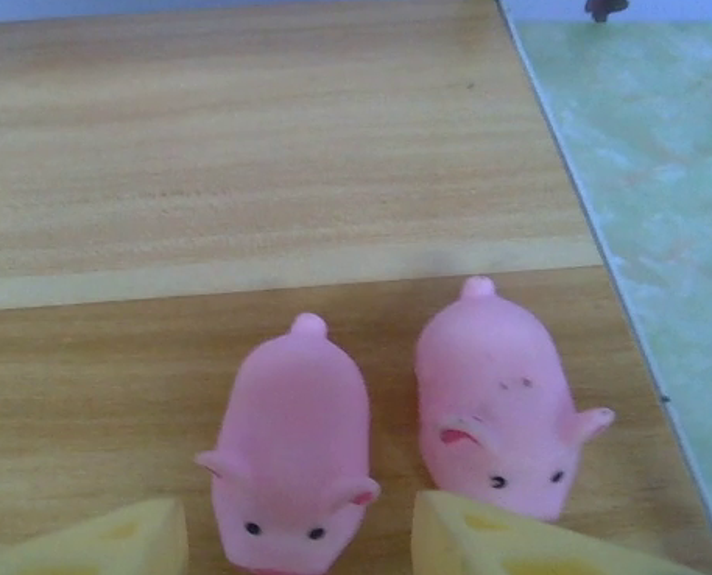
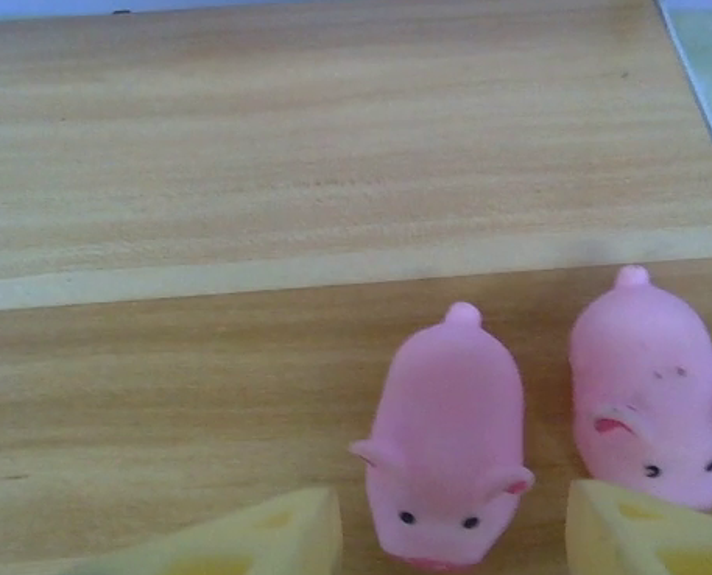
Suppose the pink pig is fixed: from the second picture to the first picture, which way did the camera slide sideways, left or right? Right
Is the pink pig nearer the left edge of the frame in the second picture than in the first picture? No
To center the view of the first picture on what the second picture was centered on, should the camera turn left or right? Left
